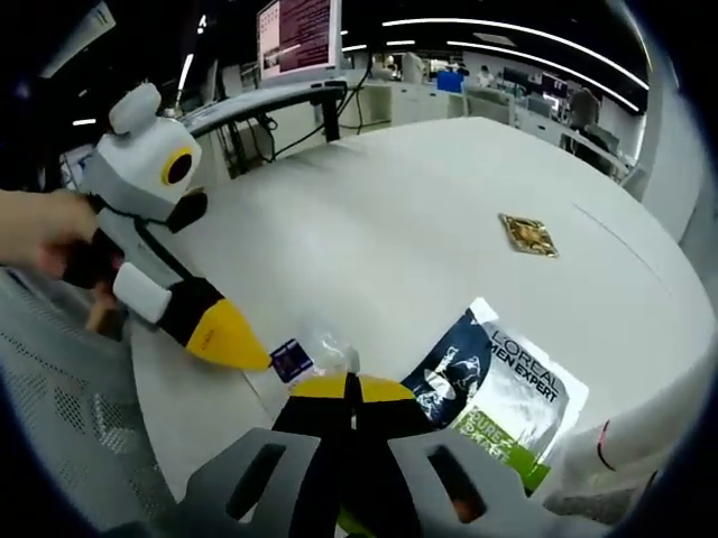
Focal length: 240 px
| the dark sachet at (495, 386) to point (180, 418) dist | 7.9 inches |
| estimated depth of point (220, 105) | 11.6 inches |
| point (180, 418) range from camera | 4.0 inches |
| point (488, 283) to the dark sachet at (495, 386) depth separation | 2.3 inches |
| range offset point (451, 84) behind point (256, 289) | 62.3 inches |
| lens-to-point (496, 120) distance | 50.4 inches |
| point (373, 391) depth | 3.5 inches |
